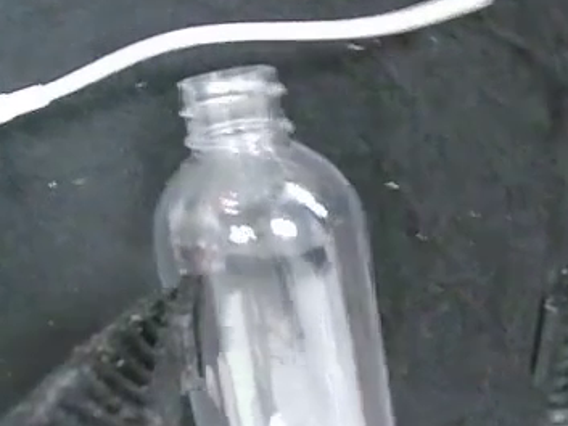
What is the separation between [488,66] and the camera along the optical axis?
0.554ft

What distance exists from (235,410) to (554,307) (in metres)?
0.066

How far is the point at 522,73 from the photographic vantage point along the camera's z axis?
170 mm

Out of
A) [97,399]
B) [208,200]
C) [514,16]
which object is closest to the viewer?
[97,399]

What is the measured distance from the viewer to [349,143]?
6.70 inches

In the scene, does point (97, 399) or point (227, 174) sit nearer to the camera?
point (97, 399)

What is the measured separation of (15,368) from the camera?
17.7 cm

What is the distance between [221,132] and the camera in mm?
144

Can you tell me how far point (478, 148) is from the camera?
17.4 centimetres

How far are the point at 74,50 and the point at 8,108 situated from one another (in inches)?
0.74

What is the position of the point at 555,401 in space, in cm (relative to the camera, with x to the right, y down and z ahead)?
(3.6, 2.5, 9.8)

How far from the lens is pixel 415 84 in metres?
0.168

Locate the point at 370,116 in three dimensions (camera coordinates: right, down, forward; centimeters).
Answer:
(2.0, -2.2, 16.9)

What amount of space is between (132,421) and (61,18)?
9.4 centimetres

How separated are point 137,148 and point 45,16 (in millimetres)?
34

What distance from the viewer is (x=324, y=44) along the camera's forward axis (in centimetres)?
16.3

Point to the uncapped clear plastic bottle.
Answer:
(282, 370)
